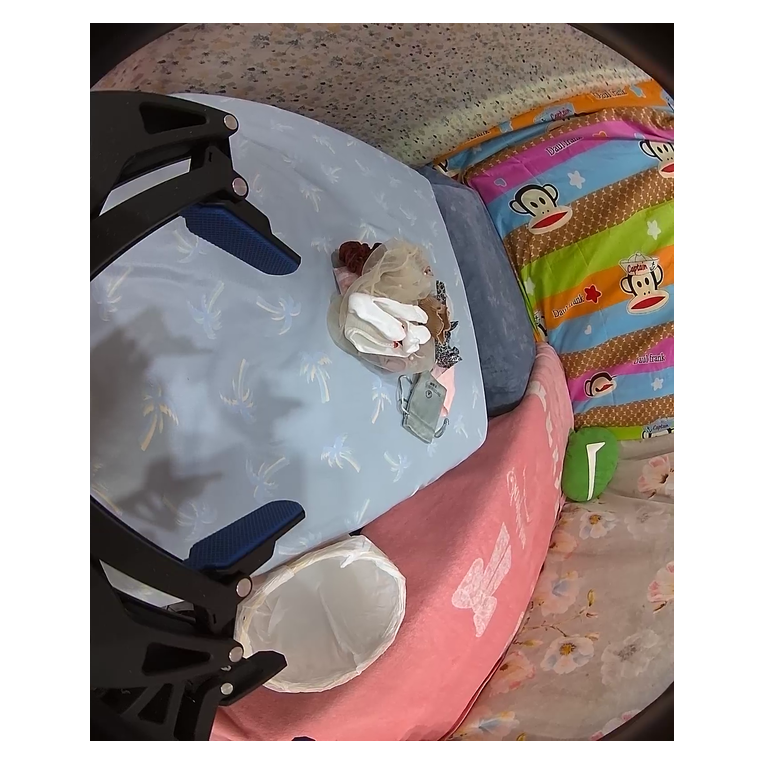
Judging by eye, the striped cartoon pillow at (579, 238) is 0.650 m from the camera.
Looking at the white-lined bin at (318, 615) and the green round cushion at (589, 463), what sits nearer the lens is the white-lined bin.
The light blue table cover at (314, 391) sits 0.285 m from the camera.
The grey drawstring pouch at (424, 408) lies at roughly 0.401 m from the camera.
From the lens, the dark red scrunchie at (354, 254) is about 0.305 m away.
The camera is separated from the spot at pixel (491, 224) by 0.819 m.
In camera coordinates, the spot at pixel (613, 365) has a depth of 0.795 m.
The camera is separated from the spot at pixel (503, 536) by 0.490 m.
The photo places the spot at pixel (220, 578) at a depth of 0.056 m.
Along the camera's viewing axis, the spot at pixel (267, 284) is 0.257 m out.
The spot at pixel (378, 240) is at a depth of 0.384 m.
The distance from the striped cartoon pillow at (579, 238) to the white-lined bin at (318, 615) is 1.232 m.
